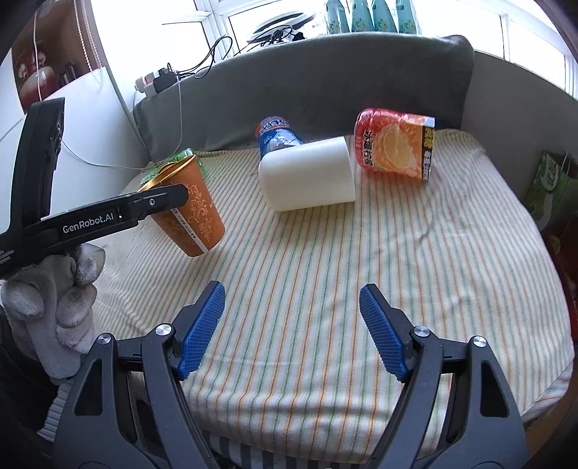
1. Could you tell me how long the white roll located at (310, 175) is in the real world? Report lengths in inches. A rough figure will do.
4 inches.
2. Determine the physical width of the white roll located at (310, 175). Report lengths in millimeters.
67 millimeters.
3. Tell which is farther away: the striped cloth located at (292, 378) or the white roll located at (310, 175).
The white roll.
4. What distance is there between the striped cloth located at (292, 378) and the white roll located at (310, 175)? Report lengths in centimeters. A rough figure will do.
18 centimeters.
